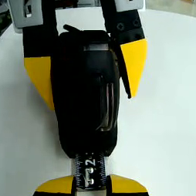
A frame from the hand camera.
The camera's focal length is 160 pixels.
What depth would a depth sensor at the camera report for the tape measure near 86,102? Use metres. Just the number.
Answer:
0.10
What depth would a depth sensor at the camera report for the spot at pixel 111,99? Use metres. Just the number.
Answer:
0.10
What depth would a depth sensor at the camera report for the spot at pixel 140,65? Use metres. Just the number.
Answer:
0.12
What depth would a depth sensor at the camera report for the spot at pixel 177,8? Use metres. Just the number.
Answer:
2.41
What depth would a depth sensor at the camera report for the spot at pixel 112,28? Use metres. Just the number.
Answer:
0.10
What depth would a depth sensor at the camera report for the spot at pixel 172,117? Use metres. Just the number.
Answer:
0.17
